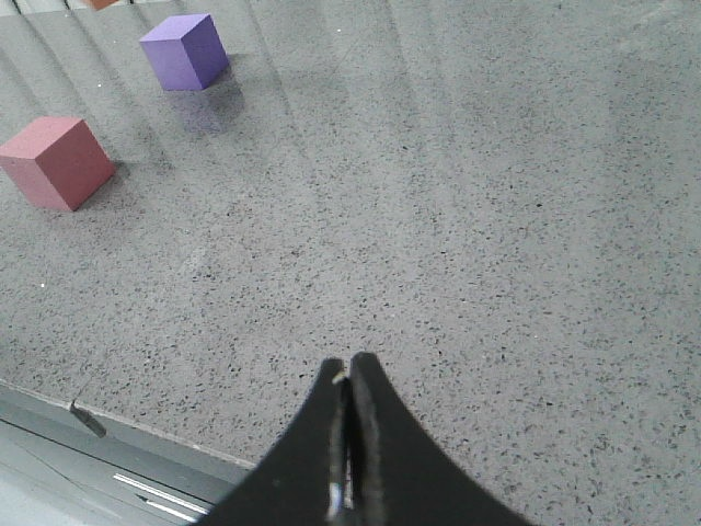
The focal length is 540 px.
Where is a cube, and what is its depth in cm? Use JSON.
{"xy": [55, 159], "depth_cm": 46.4}
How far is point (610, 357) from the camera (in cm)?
27.2
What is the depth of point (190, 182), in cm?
47.9
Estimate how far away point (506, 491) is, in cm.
23.9
